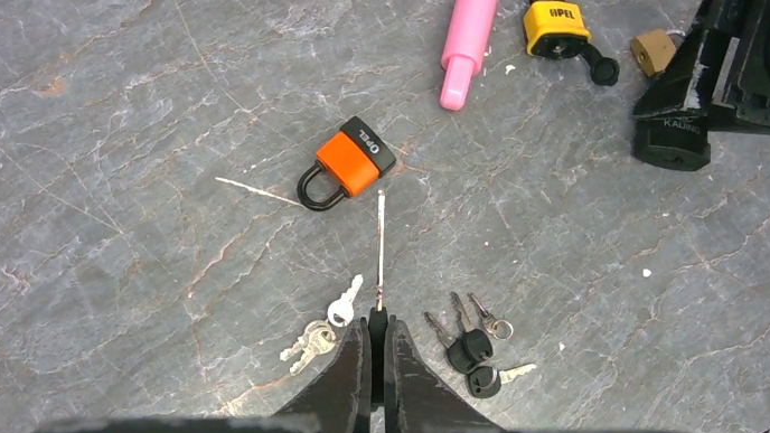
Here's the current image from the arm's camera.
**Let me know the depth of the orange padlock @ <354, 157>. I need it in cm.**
~34.7 centimetres

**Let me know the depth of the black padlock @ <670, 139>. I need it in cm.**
~38.6 centimetres

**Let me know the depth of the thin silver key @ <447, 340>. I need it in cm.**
~35.4 centimetres

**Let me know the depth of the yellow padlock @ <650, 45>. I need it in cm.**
~41.8 centimetres

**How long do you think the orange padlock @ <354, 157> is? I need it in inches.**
~2.9 inches

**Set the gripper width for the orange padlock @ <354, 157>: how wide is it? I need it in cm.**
~4.3 centimetres

